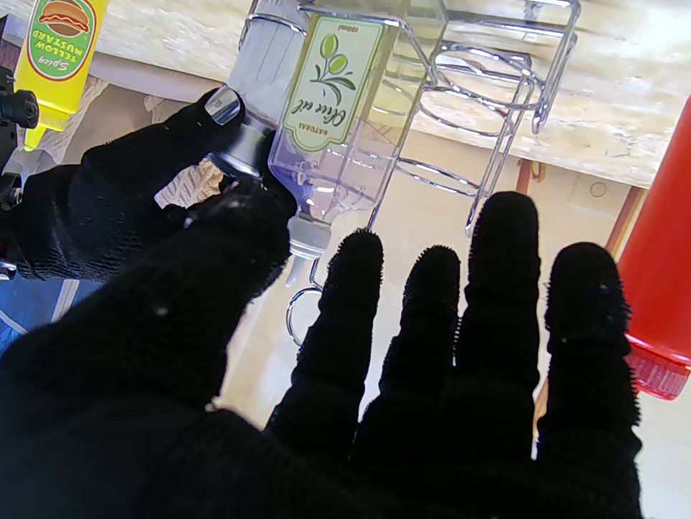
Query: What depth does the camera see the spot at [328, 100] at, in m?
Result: approximately 0.164 m
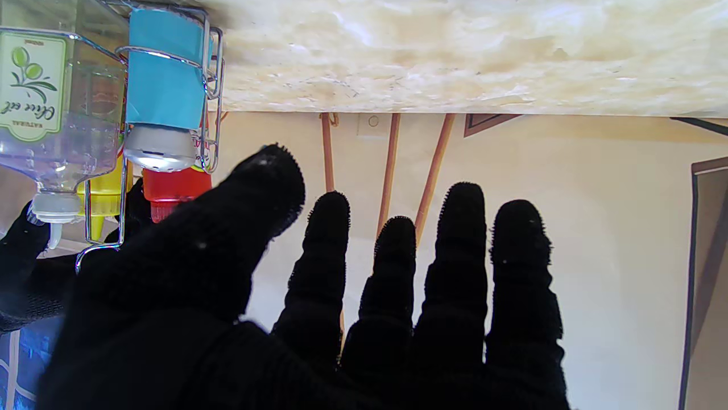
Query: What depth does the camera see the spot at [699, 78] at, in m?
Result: approximately 0.210 m
